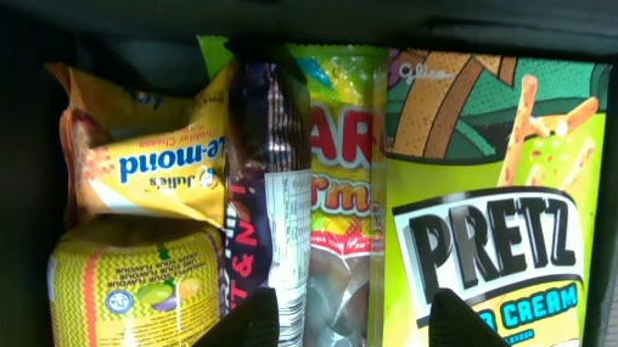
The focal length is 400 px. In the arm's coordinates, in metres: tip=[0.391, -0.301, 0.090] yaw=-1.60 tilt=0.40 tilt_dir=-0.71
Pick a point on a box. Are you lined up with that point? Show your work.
Box: pixel (65, 4)
Spot straight below the gripper: (313, 242)
Error right in the image ≈ -0.070 m
Error up in the image ≈ 0.076 m
Image right, in the arm's axes = (cos(yaw), sin(yaw)) = (cos(-1.60), sin(-1.60)) = (-0.029, -1.000)
Image up, in the arm's axes = (-sin(yaw), cos(yaw)) = (1.000, -0.029)
Move = error right * image right + error up * image up = -0.070 * (-0.029, -1.000) + 0.076 * (1.000, -0.029) = (0.078, 0.068) m
Goal = tip + move = (0.391, -0.301) + (0.078, 0.068) = (0.469, -0.233) m
Length of the move = sqrt(0.078^2 + 0.068^2) = 0.103 m
Lined up (within 0.02 m)? 0.103 >= 0.02, so no
